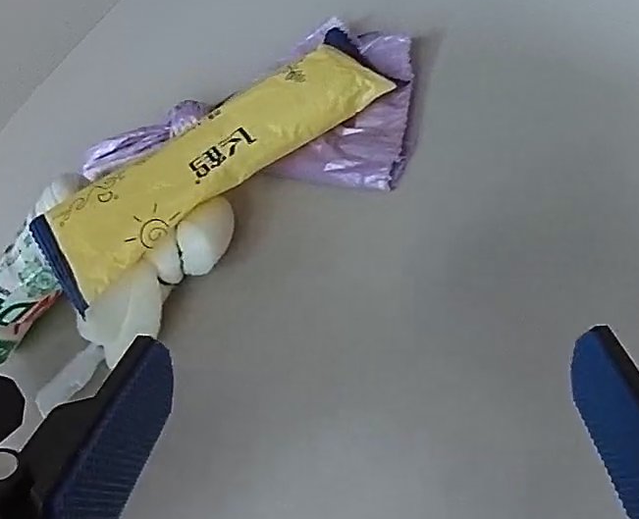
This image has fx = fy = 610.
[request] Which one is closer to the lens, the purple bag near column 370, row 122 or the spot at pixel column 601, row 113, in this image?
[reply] the spot at pixel column 601, row 113
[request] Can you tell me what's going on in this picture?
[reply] A small pile of items, including a long yellow packet, a shiny purple wrapper and a soft white object, lies on a plain surface in front of a gripper with two blue-padded fingers.
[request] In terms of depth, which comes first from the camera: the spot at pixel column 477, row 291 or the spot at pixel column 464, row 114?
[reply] the spot at pixel column 477, row 291
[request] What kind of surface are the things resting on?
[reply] They are resting on a plain, smooth grey surface.
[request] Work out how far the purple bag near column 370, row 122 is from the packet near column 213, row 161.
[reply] ~6.1 centimetres
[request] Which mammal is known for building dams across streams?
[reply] The beaver
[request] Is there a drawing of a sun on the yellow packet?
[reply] Yes, a simple sun with a spiral centre is printed on it.
